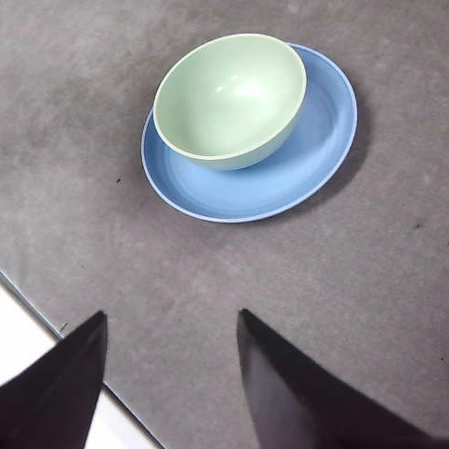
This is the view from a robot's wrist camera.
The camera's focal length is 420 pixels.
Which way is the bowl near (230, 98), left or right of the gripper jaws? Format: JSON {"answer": "right"}
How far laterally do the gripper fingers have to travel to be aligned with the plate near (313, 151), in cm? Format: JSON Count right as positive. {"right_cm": 12.8}
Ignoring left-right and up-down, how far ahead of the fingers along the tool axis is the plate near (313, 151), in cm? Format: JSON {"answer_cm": 27.2}
